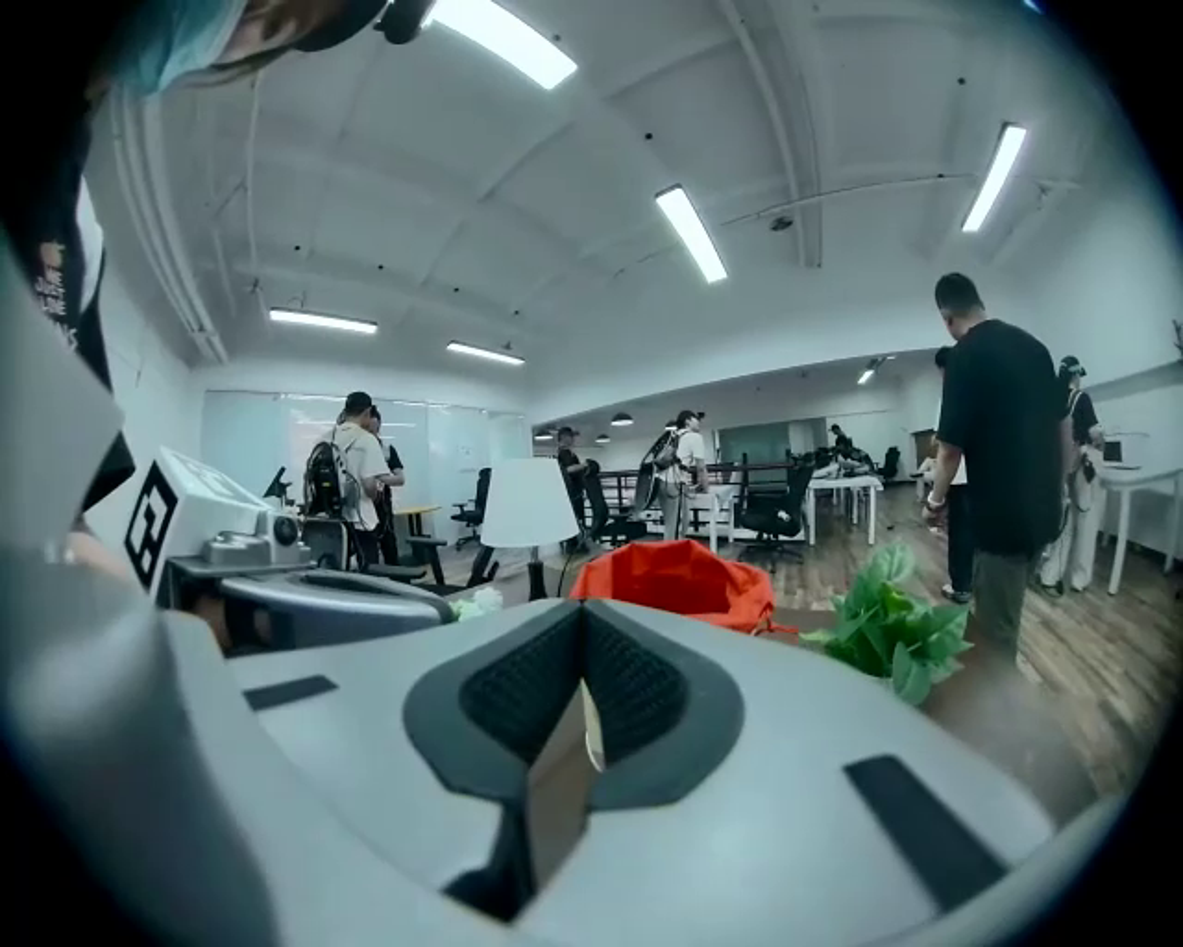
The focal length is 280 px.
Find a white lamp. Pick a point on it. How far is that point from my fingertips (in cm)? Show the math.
Where the fingertips would meet: pixel (571, 596), depth ≈ 10.7 cm
White lamp: pixel (525, 505), depth ≈ 54.4 cm
Forward = object depth - fingertip depth = 54.4 - 10.7 = 43.7 cm
Right of the fingertips ≈ -11.8 cm
Down from the fingertips ≈ 2.8 cm
Straight-line distance = sqrt(forward^2 + right^2 + down^2) = sqrt(43.7^2 + (-11.8)^2 + 2.8^2) = 45.4 cm
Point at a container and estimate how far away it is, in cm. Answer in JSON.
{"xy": [675, 578], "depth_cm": 32.5}
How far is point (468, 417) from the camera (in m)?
4.829
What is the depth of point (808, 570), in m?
2.067
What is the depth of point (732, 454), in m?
4.916
